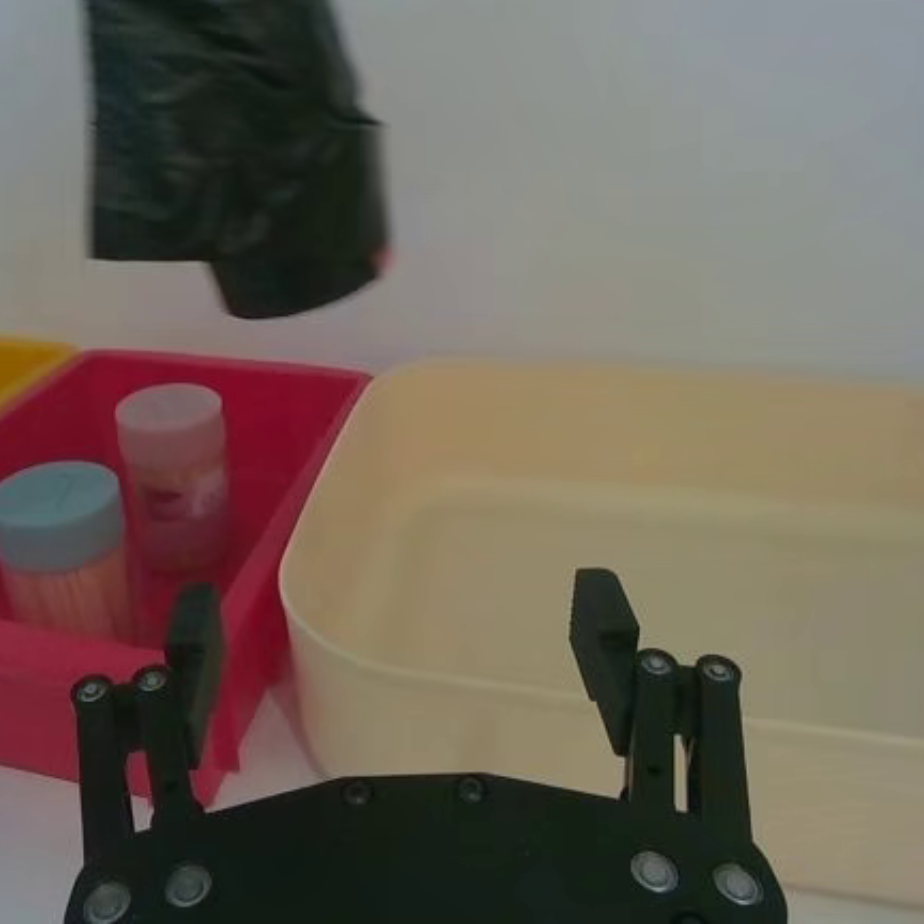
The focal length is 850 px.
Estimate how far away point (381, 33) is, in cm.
46.7
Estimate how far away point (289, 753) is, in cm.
31.6
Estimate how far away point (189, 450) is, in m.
0.384
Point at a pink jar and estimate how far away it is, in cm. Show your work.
Position in the image: (174, 437)
Opposite edges: (165, 387), (191, 569)
Apparent size = sqrt((191 - 165)**2 + (569 - 387)**2) = 184 px
Actual size ~ 8.9 cm
Distance from the camera = focal length * actual size / apparent size = 850 * 8.9 / 184 = 41.1 cm
